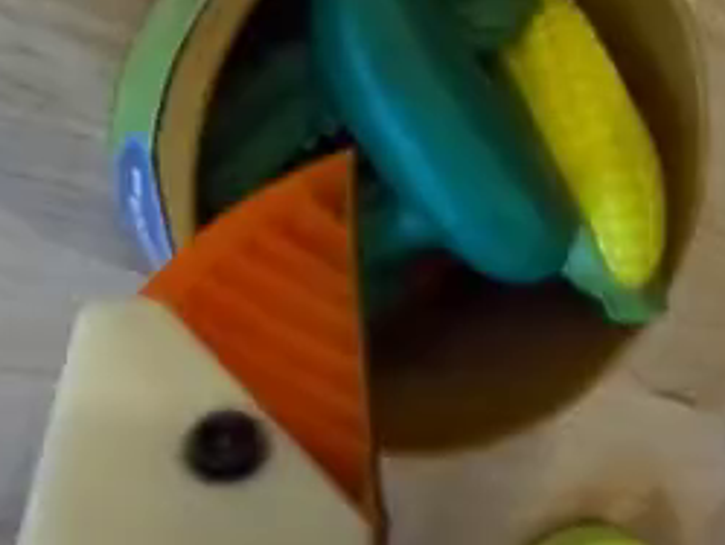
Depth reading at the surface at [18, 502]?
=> roughly 0.302m
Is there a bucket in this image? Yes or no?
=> yes
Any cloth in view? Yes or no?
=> no
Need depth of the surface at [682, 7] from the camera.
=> roughly 0.262m
